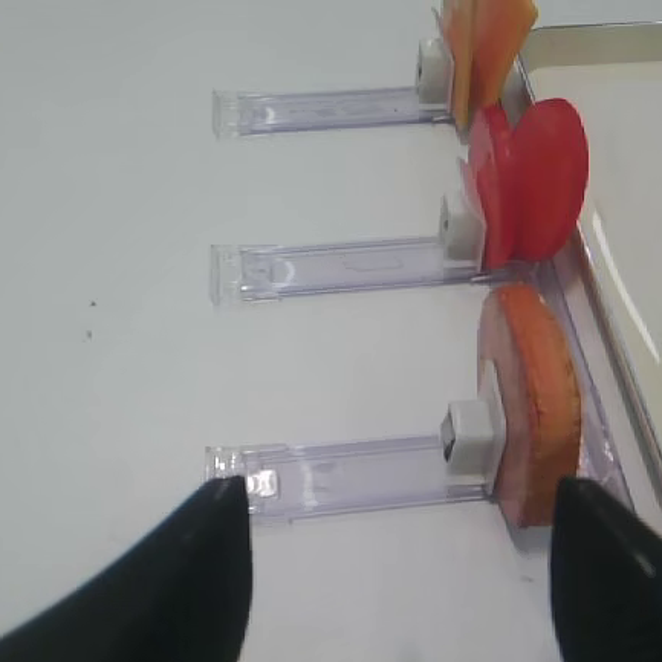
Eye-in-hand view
(1) Specify the displacement of the fingertips to the red tomato slice near (549, 141), resolved along the gripper's left-right, up-down and forward-back axes.
Solution: 76 millimeters to the right, 24 millimeters up, 271 millimeters forward
